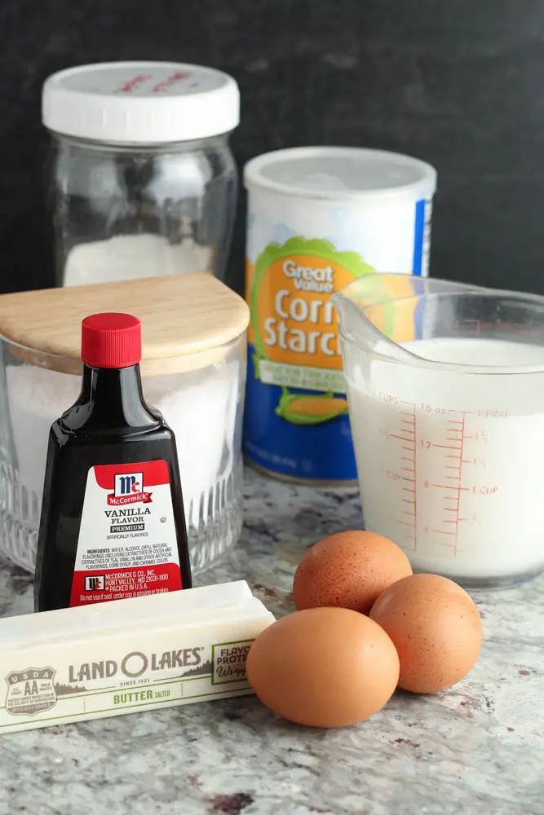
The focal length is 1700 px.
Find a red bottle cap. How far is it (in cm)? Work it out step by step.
Pixel: (111, 340)
Edge pixels: (81, 340), (141, 340)
Apparent span = 141 - 81 = 60 px
True span ≈ 2.3 cm
Depth = focal length * true span / apparent span = 1700 * 2.3 / 60 = 65.2 cm
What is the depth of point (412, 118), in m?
0.931
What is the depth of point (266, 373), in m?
0.845
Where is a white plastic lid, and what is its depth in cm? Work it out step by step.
Pixel: (141, 103)
Edge pixels: (42, 103), (239, 103)
Apparent span = 239 - 42 = 197 px
True span ≈ 9.6 cm
Depth = focal length * true span / apparent span = 1700 * 9.6 / 197 = 82.8 cm
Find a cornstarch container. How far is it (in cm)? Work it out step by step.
Pixel: (299, 284)
Edge pixels: (280, 477), (351, 149)
Apparent span = sqrt((351 - 280)^2 + (477 - 149)^2) = 336 px
True span ≈ 16.4 cm
Depth = focal length * true span / apparent span = 1700 * 16.4 / 336 = 83.0 cm
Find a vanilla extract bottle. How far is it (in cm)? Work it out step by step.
Pixel: (110, 483)
Edge pixels: (108, 598), (115, 312)
Apparent span = sqrt((115 - 108)^2 + (598 - 312)^2) = 286 px
True span ≈ 11.6 cm
Depth = focal length * true span / apparent span = 1700 * 11.6 / 286 = 69.0 cm
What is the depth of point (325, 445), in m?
0.850
